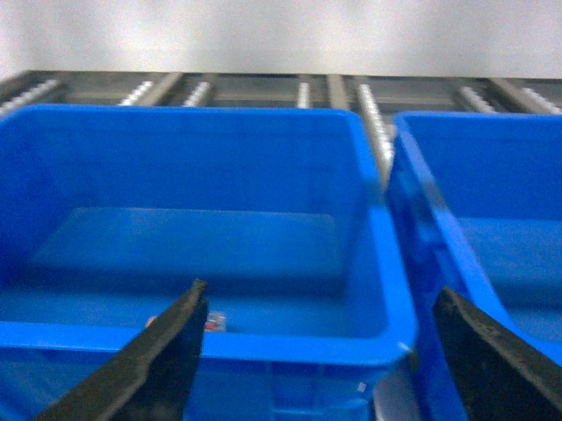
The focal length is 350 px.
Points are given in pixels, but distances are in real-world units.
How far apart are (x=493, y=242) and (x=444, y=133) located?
0.172 meters

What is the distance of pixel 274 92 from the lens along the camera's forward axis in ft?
3.401

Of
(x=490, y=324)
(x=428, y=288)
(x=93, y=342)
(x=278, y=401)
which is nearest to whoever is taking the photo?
(x=490, y=324)

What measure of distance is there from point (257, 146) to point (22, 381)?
32.8cm

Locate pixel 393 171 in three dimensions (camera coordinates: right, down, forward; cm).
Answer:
(12.3, -5.3, 40.1)

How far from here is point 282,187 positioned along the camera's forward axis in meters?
0.492

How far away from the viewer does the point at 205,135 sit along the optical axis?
0.447 m

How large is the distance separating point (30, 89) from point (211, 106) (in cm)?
54.2

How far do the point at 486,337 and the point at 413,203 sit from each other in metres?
0.252

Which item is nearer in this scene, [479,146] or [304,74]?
[479,146]

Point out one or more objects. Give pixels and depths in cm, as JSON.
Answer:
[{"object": "blue crate", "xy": [290, 346], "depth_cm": 18.3}]

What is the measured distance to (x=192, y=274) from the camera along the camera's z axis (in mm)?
444

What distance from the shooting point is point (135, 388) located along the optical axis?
0.064 m

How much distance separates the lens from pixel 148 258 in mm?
465

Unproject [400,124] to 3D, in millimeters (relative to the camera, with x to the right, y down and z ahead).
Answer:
(133, -109, 407)

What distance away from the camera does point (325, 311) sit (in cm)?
39.7

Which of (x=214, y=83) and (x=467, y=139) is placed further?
(x=214, y=83)

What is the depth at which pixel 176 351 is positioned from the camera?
3.15 inches
